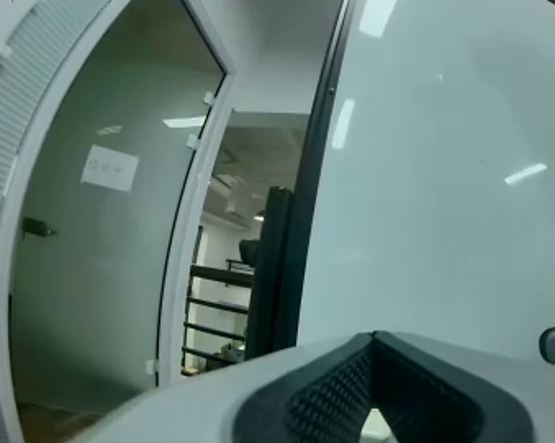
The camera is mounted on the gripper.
farthest of the spot at pixel 305,76 and the white box seen at 370,442: spot at pixel 305,76
true distance the white box seen at 370,442 to the spot at pixel 320,5 (m): 2.25
the spot at pixel 213,190 camera depth (m): 3.53
more remote of the spot at pixel 347,296 and the spot at pixel 303,13: spot at pixel 303,13
